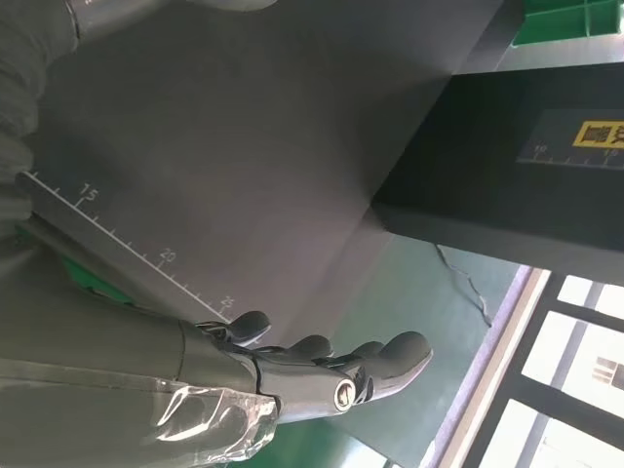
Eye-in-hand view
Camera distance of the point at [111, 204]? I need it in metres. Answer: 0.145
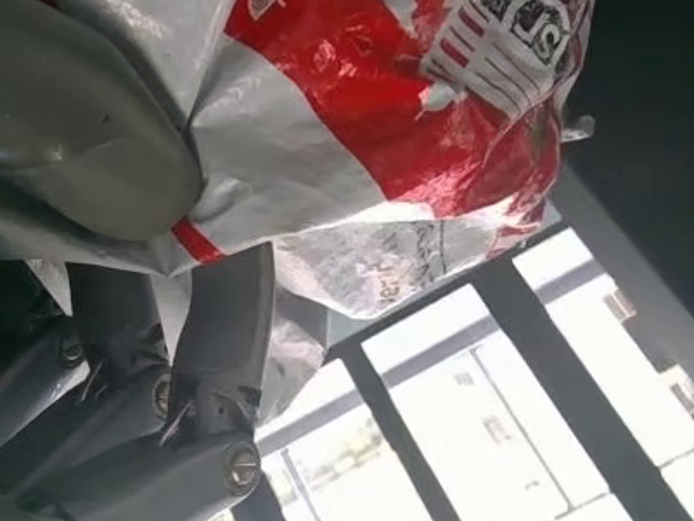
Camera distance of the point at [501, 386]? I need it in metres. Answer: 2.098
